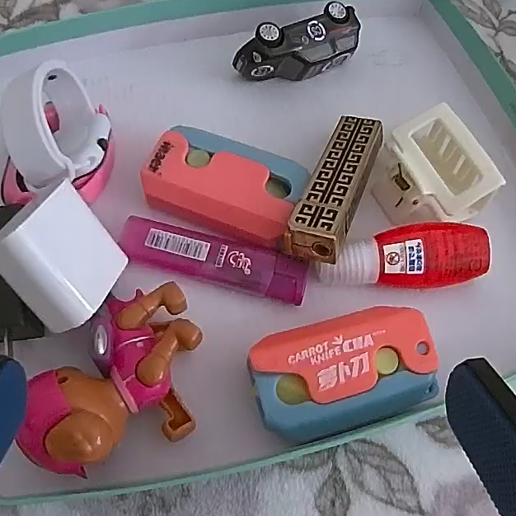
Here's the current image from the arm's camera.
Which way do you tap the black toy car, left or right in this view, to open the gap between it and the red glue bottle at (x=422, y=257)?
left

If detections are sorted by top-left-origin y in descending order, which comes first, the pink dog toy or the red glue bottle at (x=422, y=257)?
the pink dog toy

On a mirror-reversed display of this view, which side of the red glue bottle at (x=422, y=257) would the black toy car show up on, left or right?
right

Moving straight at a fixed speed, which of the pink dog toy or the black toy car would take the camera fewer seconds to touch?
the pink dog toy

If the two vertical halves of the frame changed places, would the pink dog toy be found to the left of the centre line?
no

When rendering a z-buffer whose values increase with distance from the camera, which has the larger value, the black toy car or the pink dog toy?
the black toy car

